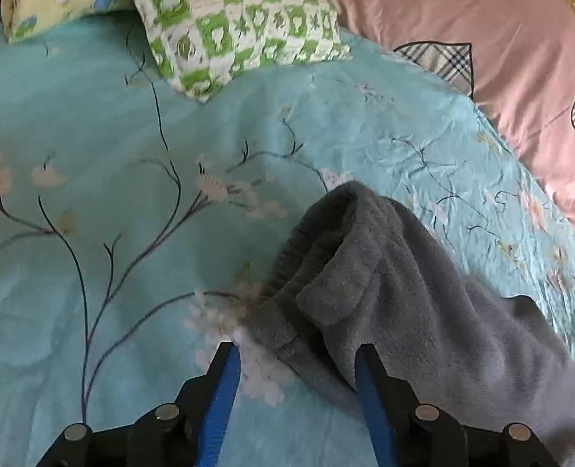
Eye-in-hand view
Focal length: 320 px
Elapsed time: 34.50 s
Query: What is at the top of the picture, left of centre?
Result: Green and white patterned fabric, possibly a pillow
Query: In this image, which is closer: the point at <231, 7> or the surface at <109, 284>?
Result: The surface at <109, 284>.
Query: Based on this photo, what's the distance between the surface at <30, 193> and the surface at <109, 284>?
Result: 3.4 inches.
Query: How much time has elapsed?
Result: 34.50 s
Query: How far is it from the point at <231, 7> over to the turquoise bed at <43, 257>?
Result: 12.0 inches.
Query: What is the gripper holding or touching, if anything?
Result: It seems to be touching or just above the grey cloth
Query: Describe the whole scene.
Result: A crumpled grey cloth lies on a turquoise bedspread printed with branches and flowers. Black gripper fingers reach in from the bottom edge. Patterned green and white fabric and some pink fabric are at the top.
